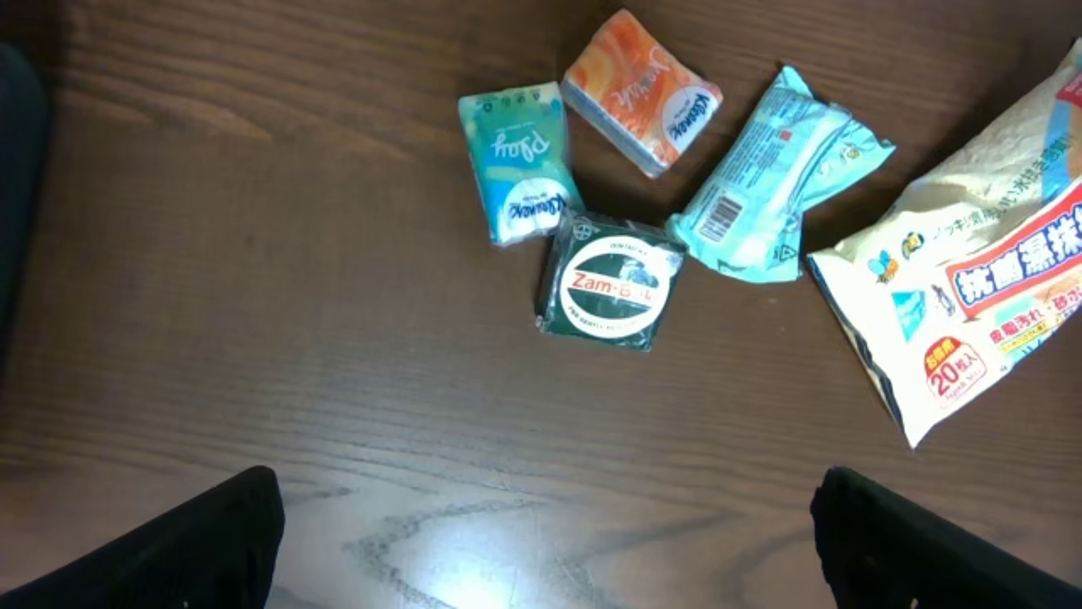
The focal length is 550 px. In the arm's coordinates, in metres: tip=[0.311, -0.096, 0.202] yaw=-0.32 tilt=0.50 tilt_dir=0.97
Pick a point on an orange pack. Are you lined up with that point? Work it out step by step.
Orange pack: at (648, 102)
Where the gripper would land: (485, 373)
Offset right in the picture ~ 0.080 m
Offset up in the picture ~ 0.142 m
Picture right, in the arm's axes = (cos(yaw), sin(yaw)) = (cos(-0.32), sin(-0.32)) = (0.949, -0.315)
Picture up, in the arm's axes = (-sin(yaw), cos(yaw)) = (0.315, 0.949)
Move = offset right * picture right + offset up * picture up = 0.080 * (0.949, -0.315) + 0.142 * (0.315, 0.949) = (0.121, 0.110) m
Target = tip + move = (0.311, -0.096) + (0.121, 0.110) = (0.432, 0.014) m
Length of the move = sqrt(0.121**2 + 0.110**2) = 0.164 m
Lined up (within 0.02 m)? 0.164 >= 0.02, so no
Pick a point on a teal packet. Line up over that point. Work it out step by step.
Teal packet: at (805, 151)
Where the gripper would land: (485, 373)
Offset right in the picture ~ 0.165 m
Offset up in the picture ~ 0.120 m
Picture right, in the arm's axes = (cos(yaw), sin(yaw)) = (cos(-0.32), sin(-0.32)) = (0.949, -0.315)
Picture up, in the arm's axes = (-sin(yaw), cos(yaw)) = (0.315, 0.949)
Move = offset right * picture right + offset up * picture up = 0.165 * (0.949, -0.315) + 0.120 * (0.315, 0.949) = (0.194, 0.062) m
Target = tip + move = (0.311, -0.096) + (0.194, 0.062) = (0.505, -0.034) m
Length of the move = sqrt(0.194**2 + 0.062**2) = 0.204 m
Lined up before moving (within 0.02 m)? 0.204 >= 0.02, so no
